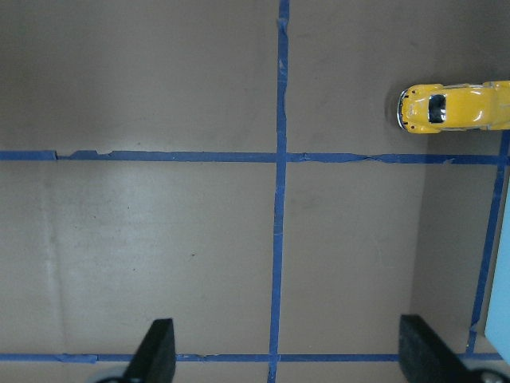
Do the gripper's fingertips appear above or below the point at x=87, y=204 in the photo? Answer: The gripper's fingertips appear below the point at x=87, y=204 in the photo.
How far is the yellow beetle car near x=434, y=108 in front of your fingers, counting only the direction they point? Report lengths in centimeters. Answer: 20.6 cm.
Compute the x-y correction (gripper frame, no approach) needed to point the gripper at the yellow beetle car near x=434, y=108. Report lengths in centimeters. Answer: Move 15.7 cm to the right and 11.5 cm up.
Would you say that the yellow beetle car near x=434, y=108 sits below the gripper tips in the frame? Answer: No.
